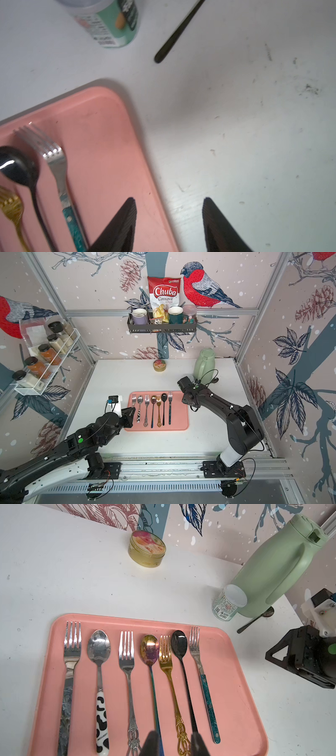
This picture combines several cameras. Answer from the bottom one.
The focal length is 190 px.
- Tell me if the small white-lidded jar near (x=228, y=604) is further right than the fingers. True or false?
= true
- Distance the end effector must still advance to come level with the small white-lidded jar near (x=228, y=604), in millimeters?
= 394
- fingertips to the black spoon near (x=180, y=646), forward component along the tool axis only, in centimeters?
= 27.0
